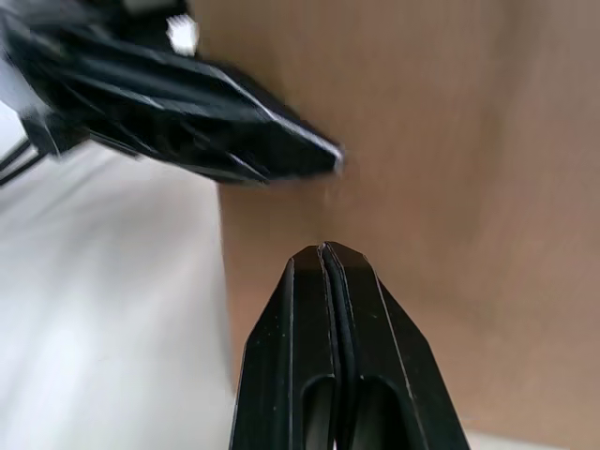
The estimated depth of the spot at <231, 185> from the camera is 10 centimetres.
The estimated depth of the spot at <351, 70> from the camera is 8 centimetres.
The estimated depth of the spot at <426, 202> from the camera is 9 centimetres.
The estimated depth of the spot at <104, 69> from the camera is 9 centimetres.
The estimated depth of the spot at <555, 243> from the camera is 9 centimetres.
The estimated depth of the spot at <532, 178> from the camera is 8 centimetres.
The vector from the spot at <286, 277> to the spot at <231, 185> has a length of 4 centimetres.
